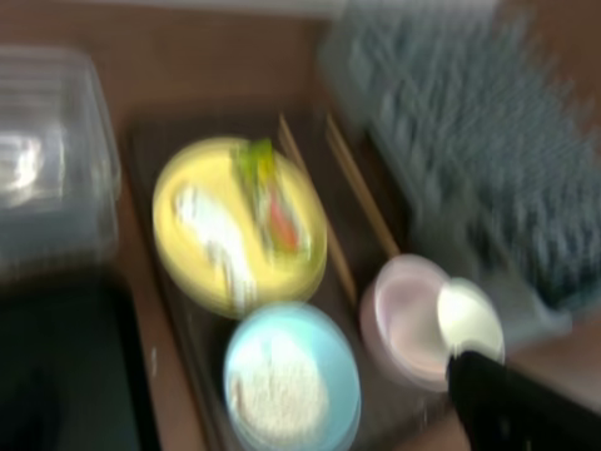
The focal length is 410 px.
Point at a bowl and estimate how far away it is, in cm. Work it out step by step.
Location: (289, 325)
Opposite edges: (224, 377), (358, 377)
Size in pixels = 358 − 224 = 134 px
Actual size ≈ 11.6 cm
Depth = focal length × actual size / size in pixels = 410 × 11.6 / 134 = 35.5 cm
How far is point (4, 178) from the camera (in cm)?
35.5
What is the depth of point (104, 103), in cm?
44.0
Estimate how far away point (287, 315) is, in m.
0.366
